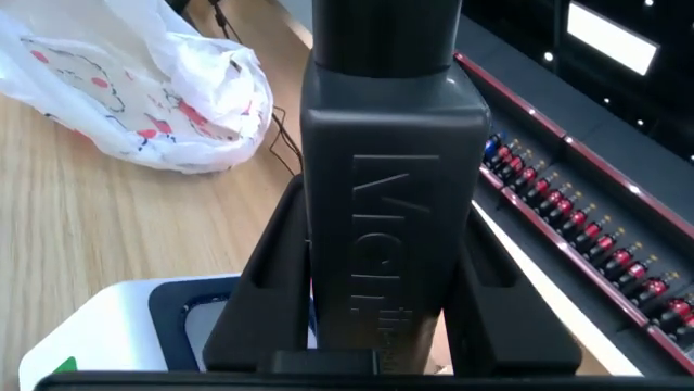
> I'm wondering how far the bottle near (390, 206) is from the scanner near (130, 331). Answer in mm.
107
> From the camera, how far is the scanner near (130, 331)? Answer in mm.
122
> How far is the bag near (141, 92) from point (125, 272)? Answer in mm.
247
> At what distance from the camera does point (648, 314) appear? Answer in mm.
1561
> Distance of point (419, 30) from the lens? Answer in mm.
64
> Compare the bag near (141, 92) with the bottle near (390, 206): which one is closer to the camera?
bottle
